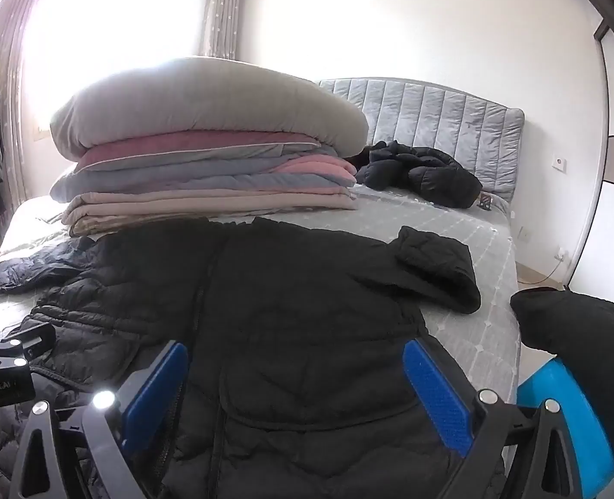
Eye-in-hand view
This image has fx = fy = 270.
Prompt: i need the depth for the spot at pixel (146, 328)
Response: 27.4 centimetres

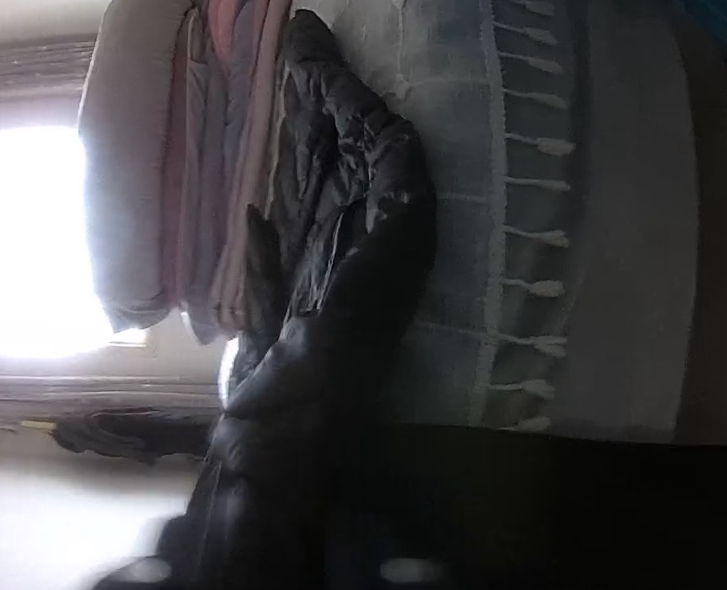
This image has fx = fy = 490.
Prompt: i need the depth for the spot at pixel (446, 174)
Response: 25.8 centimetres

